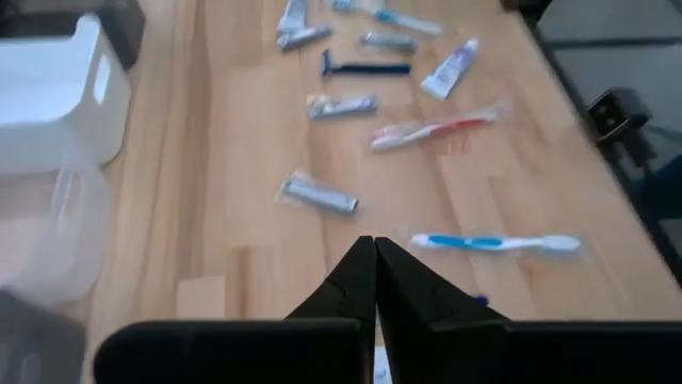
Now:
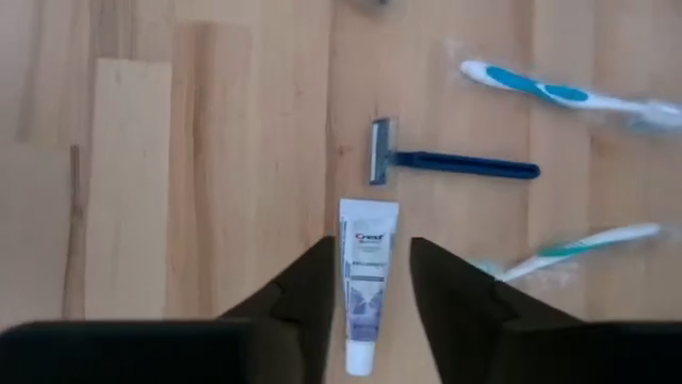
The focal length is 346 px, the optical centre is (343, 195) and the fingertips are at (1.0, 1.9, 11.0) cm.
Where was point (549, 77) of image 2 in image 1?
[473, 234]
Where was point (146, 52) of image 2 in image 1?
[209, 270]
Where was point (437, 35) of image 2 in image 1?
[392, 224]
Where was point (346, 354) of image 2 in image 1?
out of view
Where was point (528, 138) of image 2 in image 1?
[473, 275]
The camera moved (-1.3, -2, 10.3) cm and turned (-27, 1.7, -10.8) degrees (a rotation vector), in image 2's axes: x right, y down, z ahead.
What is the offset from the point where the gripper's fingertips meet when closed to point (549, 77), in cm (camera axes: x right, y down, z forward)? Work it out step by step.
In image 1: (473, 234)
Lens distortion: small
With the camera's turn undone = (473, 234) rotated by (27, -1.7, 10.8) degrees = (473, 91)
Parallax in x = 473 - 549 = -76 px
Pixels from centre = 473 - 343 = 130 px
Depth = (focal length * move right - pixels from centre * move ahead) / parallax = (346 * (-1.3) - 130 * 10.3) / (-76) = (-449.8 - 1339) / (-76) = -1788.8 / (-76) = 23.5 cm
Right of the camera: about 14.1 cm
Down from the camera: about -8.1 cm
Offset = (right, down, depth) - fingertips = (14.1, -8.1, 23.5) - (1.0, 1.9, 11.0) = (13.1, -10.0, 12.5) cm
If I closed now, would that point be between the fingertips? no
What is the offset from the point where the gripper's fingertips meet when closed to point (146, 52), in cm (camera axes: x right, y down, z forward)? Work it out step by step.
In image 1: (209, 270)
Lens distortion: small
With the camera's turn undone = (209, 270) rotated by (27, -1.7, 10.8) degrees = (197, 75)
Parallax in x = 197 - 146 = 51 px
Pixels from centre = 197 - 343 = -146 px
Depth = (focal length * move right - pixels from centre * move ahead) / parallax = (346 * (-1.3) - (-146) * 10.3) / 51 = (-449.8 - (-1503.8)) / 51 = 1054 / 51 = 20.7 cm
Right of the camera: about -12.0 cm
Down from the camera: about -8.6 cm
Offset = (right, down, depth) - fingertips = (-12.0, -8.6, 20.7) - (1.0, 1.9, 11.0) = (-13.0, -10.5, 9.7) cm
If I closed now, would that point be between the fingertips? no
